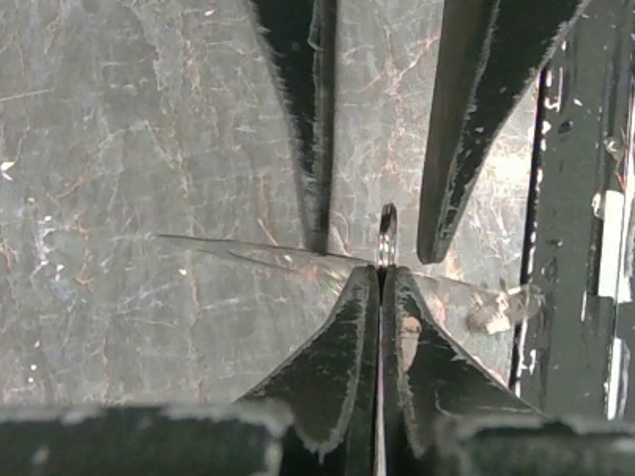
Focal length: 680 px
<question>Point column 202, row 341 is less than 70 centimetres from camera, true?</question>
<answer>Yes</answer>
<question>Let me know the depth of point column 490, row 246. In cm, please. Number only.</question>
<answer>43</answer>
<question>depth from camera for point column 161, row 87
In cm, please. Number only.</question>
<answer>44</answer>
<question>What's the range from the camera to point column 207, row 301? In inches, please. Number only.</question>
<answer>17</answer>
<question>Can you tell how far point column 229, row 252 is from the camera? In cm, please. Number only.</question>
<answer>44</answer>
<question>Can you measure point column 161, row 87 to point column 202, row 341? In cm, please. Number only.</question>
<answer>16</answer>
